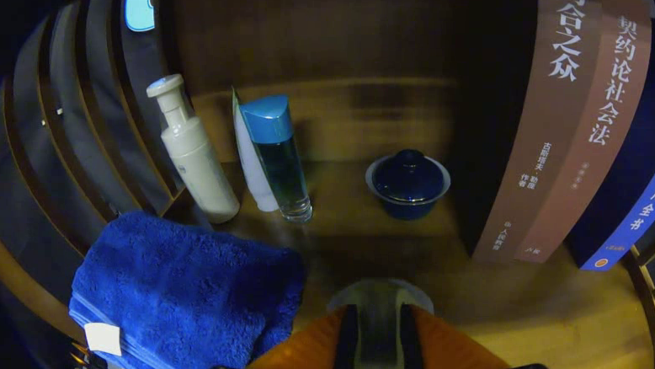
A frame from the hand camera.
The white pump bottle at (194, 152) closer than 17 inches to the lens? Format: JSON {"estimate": true}
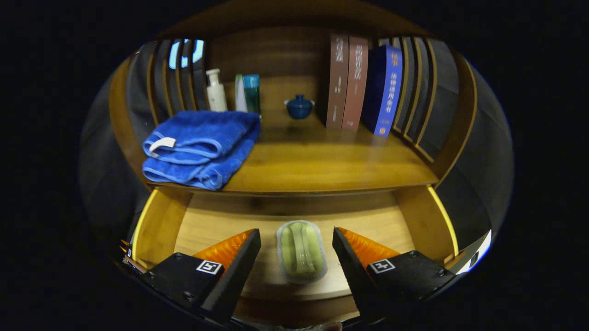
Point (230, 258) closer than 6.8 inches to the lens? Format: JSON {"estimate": true}
